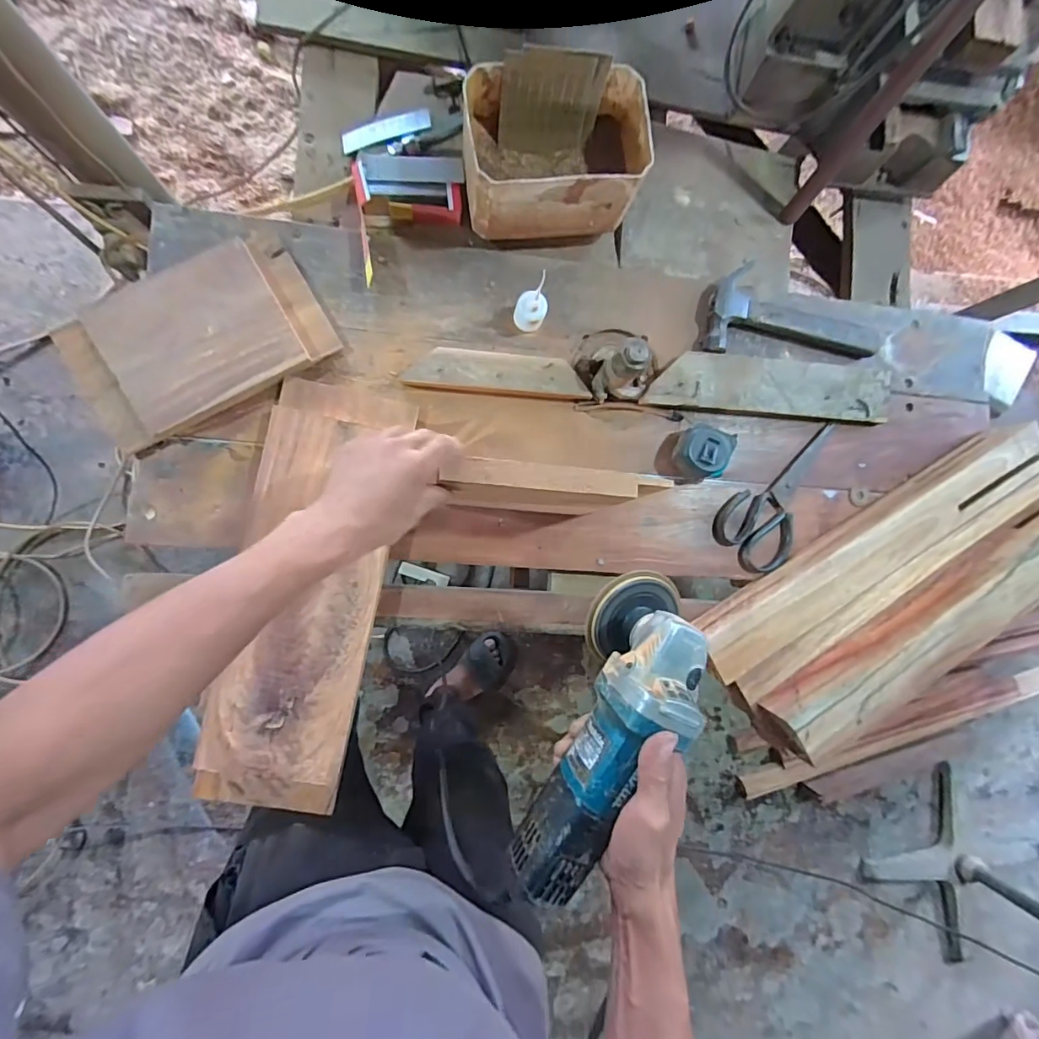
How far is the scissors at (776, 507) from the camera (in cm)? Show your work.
Opposite edges: (714, 541), (834, 425)
Physical span across the line of sight ≈ 22.1 cm
Span in pixels = √((834 − 714)² + (541 − 425)²) = 167 px
Focal length ≈ 500 px
Distance = focal length × physical span ÷ span in pixels = 500 × 22.1 ÷ 167 = 66.2 cm
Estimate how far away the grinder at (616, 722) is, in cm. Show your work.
Opposite edges: (666, 580), (550, 905)
Physical span across the line of sight ≈ 27.2 cm
Span in pixels = √((666 − 550)² + (905 − 580)²) = 345 px
Distance = focal length × physical span ÷ span in pixels = 500 × 27.2 ÷ 345 = 39.4 cm
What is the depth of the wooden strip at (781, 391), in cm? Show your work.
Opposite edges: (656, 378), (889, 394)
Physical span across the line of sight ≈ 30.7 cm
Span in pixels = √((889 − 656)² + (394 − 378)²) = 234 px
Distance = focal length × physical span ÷ span in pixels = 500 × 30.7 ÷ 234 = 65.6 cm
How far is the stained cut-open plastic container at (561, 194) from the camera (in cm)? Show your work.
Opposite edges: (462, 151), (654, 151)
Physical span across the line of sight ≈ 22.0 cm
Span in pixels = 654 − 462 = 192 px
Distance = focal length × physical span ÷ span in pixels = 500 × 22.0 ÷ 192 = 57.3 cm
